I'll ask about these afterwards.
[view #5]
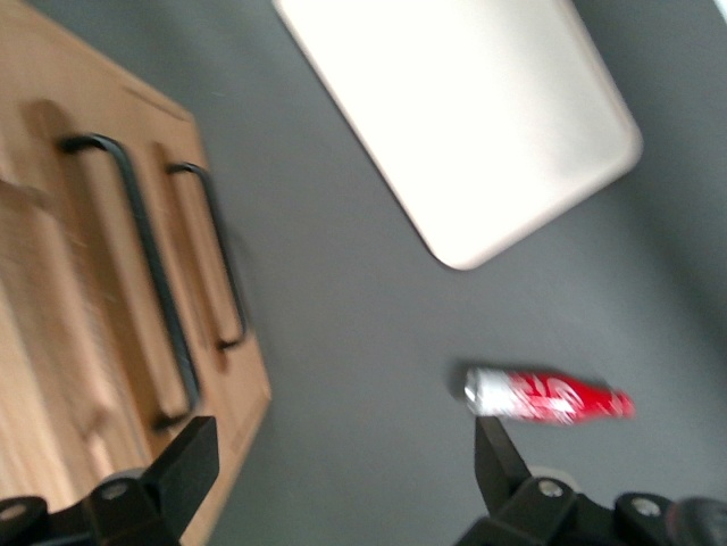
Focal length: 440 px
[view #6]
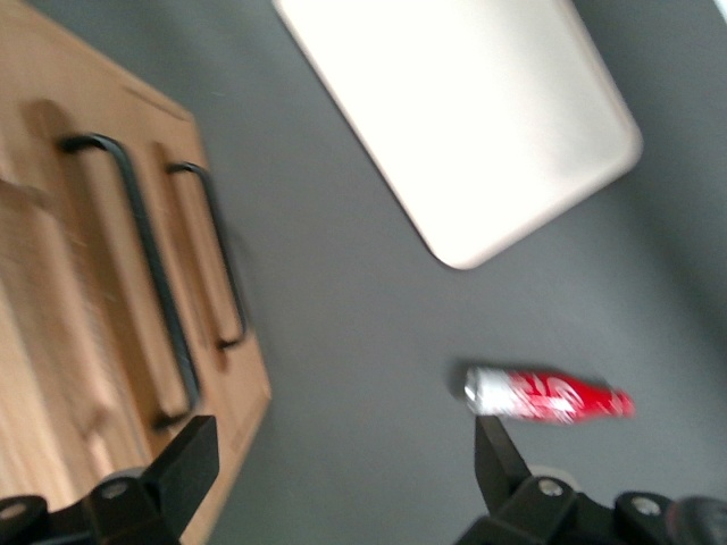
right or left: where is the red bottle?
right
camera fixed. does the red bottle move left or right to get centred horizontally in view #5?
left
